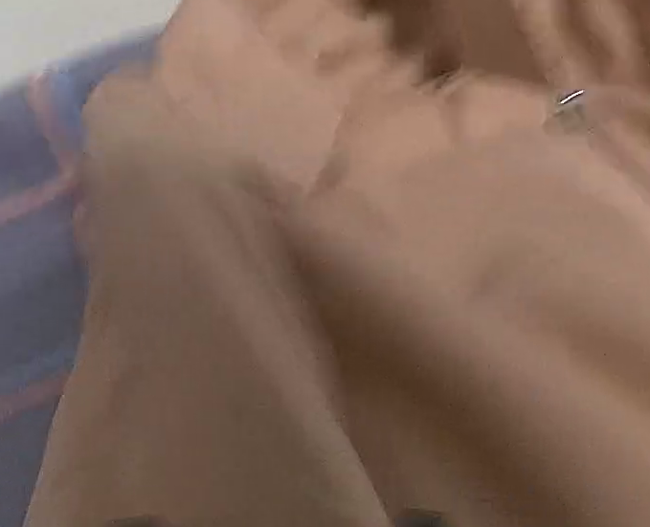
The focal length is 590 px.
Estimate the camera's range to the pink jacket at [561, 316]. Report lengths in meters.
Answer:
~0.181 m
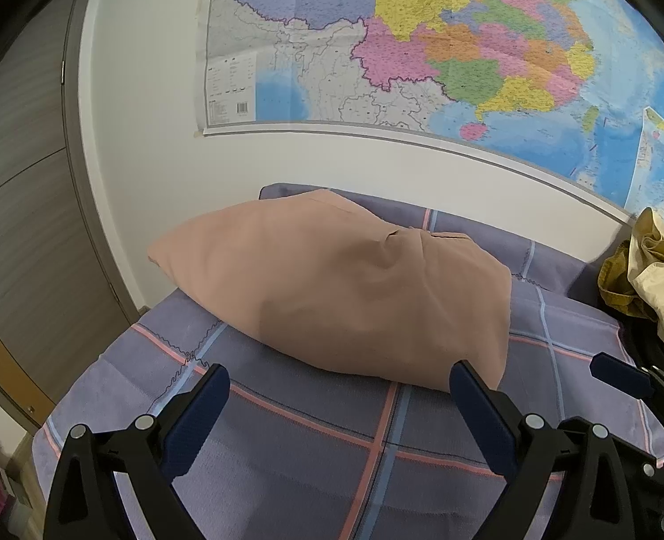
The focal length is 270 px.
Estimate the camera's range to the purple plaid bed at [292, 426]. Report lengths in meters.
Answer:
~0.168 m
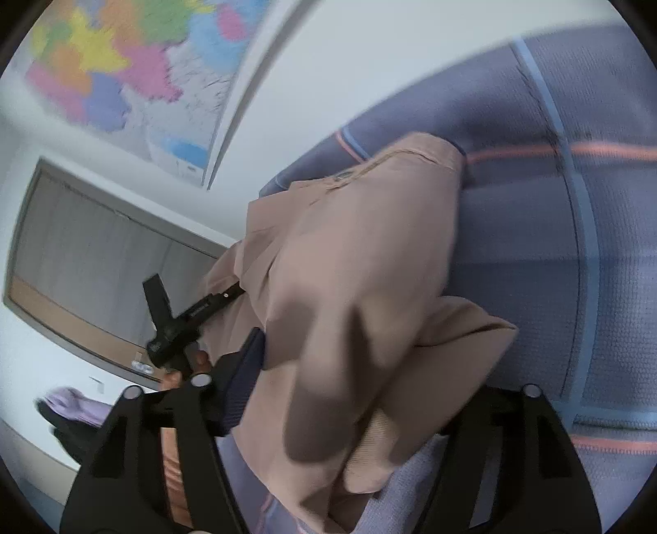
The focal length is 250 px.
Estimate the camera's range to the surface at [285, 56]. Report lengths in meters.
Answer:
~0.138 m
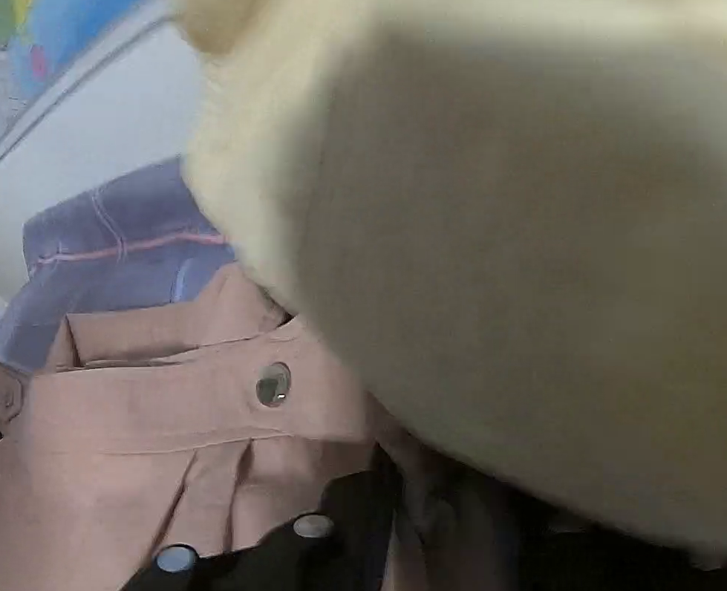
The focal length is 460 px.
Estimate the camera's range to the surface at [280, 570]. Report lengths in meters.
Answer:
~0.065 m
